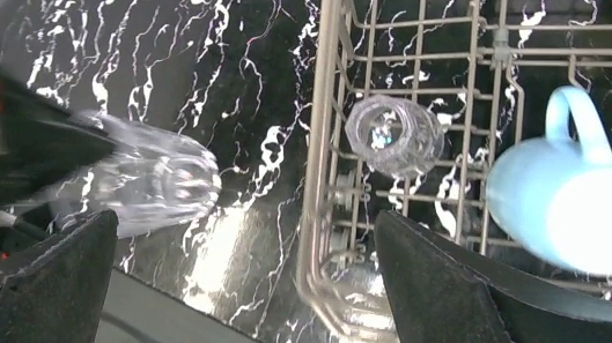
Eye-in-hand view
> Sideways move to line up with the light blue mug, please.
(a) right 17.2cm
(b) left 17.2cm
a
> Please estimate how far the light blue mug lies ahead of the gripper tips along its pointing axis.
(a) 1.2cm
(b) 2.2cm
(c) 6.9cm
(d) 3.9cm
c
